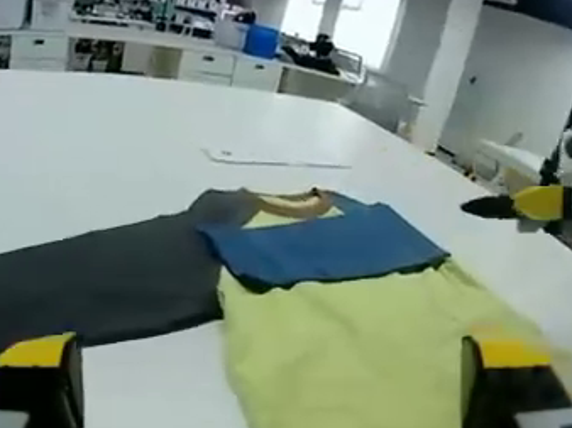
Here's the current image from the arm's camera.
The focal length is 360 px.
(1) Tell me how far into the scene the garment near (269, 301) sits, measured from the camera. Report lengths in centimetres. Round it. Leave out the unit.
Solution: 30
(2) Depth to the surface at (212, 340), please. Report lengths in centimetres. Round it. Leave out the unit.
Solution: 25
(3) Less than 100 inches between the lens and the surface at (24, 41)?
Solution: Yep.
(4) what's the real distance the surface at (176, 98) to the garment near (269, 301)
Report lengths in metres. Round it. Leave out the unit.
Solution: 0.68
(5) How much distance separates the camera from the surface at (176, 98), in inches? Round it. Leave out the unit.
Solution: 32
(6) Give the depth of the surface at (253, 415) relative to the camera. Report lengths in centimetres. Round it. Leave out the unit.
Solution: 20
